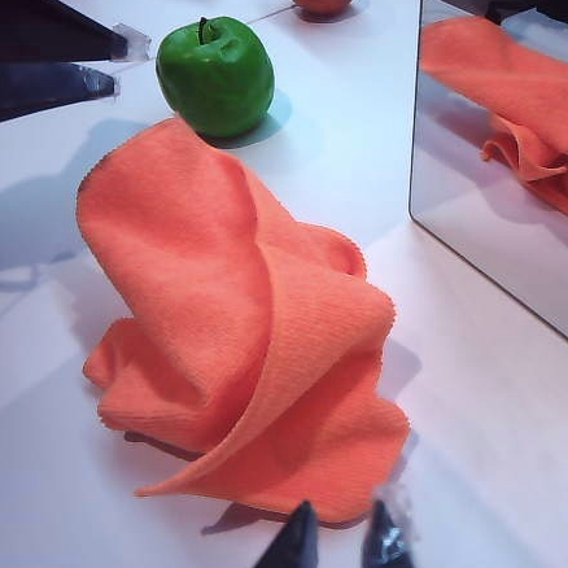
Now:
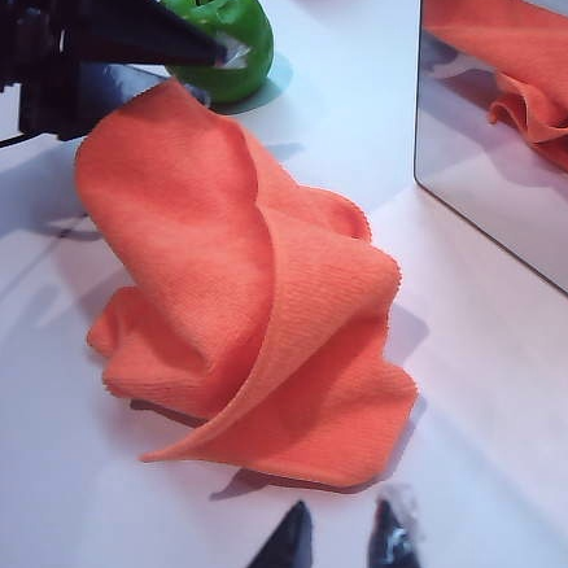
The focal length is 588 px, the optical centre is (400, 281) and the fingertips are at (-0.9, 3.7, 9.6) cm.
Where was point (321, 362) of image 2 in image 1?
[315, 397]
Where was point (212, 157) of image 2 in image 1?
[212, 193]
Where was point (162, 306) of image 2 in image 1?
[160, 340]
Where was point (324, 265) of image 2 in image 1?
[321, 302]
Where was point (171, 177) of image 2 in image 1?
[172, 211]
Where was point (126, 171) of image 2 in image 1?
[127, 206]
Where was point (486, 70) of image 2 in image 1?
[480, 110]
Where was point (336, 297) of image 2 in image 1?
[332, 334]
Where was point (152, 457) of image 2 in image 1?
[146, 491]
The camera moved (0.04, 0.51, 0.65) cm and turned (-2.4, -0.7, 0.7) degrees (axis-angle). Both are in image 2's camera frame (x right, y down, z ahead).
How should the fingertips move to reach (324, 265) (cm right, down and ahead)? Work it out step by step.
Same point in image 1: (321, 302)
Lens distortion: small
With the camera's turn undone = (321, 302) rotated by (2.4, 0.7, -0.7) degrees = (328, 278)
Parallax in y = 278 - 265 = 13 px
Pixels from centre = 278 - 281 = -3 px
Depth = (focal length * move down - pixels from centre * move ahead) / parallax = (588 * 0.51 - (-3) * 0.65) / 13 = (299.88 - (-1.95)) / 13 = 301.83 / 13 = 23.2 cm
Right of the camera = (x - centre x) * depth / focal length = (324 - 400) * 23.2 / 588 = -3.0 cm
Down from the camera = (y - centre y) * depth / focal length = (265 - 281) * 23.2 / 588 = -0.6 cm
From the fingertips = (right, down, depth) - fingertips = (-3.0, -0.6, 23.2) - (-0.9, 3.7, 9.6) = (-2.1, -4.3, 13.6) cm
Would the fingertips close on that exact spot? no
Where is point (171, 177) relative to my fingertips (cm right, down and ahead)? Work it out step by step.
Same point in image 1: (172, 211)
Lens distortion: small
With the camera's turn undone = (172, 211) rotated by (2.4, 0.7, -0.7) degrees = (178, 189)
Parallax in y = 189 - 177 = 12 px
Pixels from centre = 189 - 281 = -92 px
Depth = (focal length * move down - pixels from centre * move ahead) / parallax = (588 * 0.51 - (-92) * 0.65) / 12 = (299.88 - (-59.8)) / 12 = 359.68 / 12 = 30.0 cm
Right of the camera = (x - centre x) * depth / focal length = (171 - 400) * 30.0 / 588 = -11.7 cm
Down from the camera = (y - centre y) * depth / focal length = (177 - 281) * 30.0 / 588 = -5.3 cm
From the fingertips = (right, down, depth) - fingertips = (-11.7, -5.3, 30.0) - (-0.9, 3.7, 9.6) = (-10.8, -9.0, 20.4) cm
Would the fingertips close on that exact spot? no
